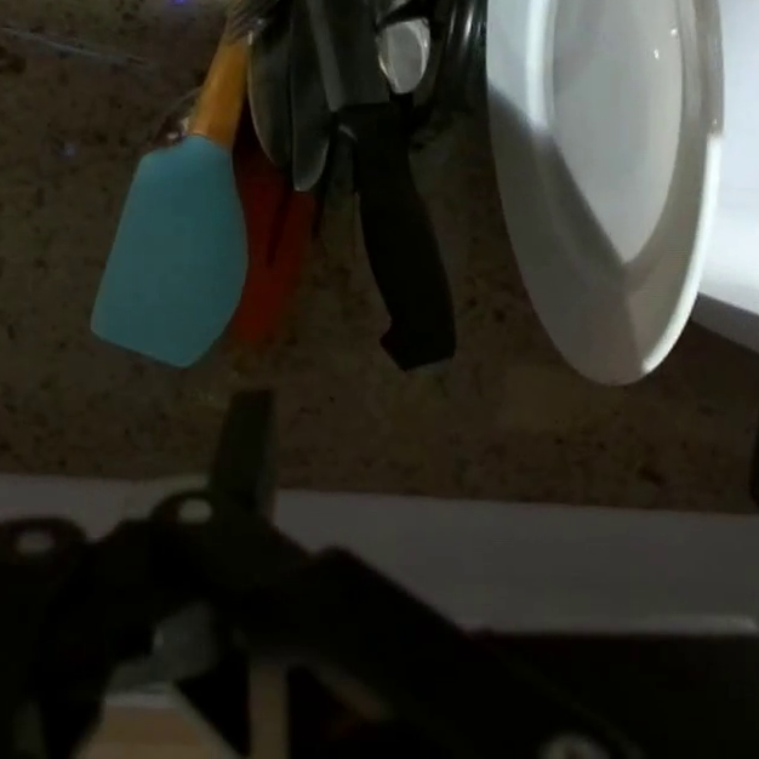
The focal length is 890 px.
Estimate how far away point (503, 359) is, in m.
0.494
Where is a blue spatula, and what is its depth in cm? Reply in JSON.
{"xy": [175, 250], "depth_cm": 35.7}
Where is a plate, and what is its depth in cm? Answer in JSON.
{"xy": [614, 79], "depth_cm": 34.1}
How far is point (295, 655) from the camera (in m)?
0.089
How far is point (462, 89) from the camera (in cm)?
31.9
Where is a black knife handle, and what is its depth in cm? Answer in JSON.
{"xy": [406, 238], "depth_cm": 35.7}
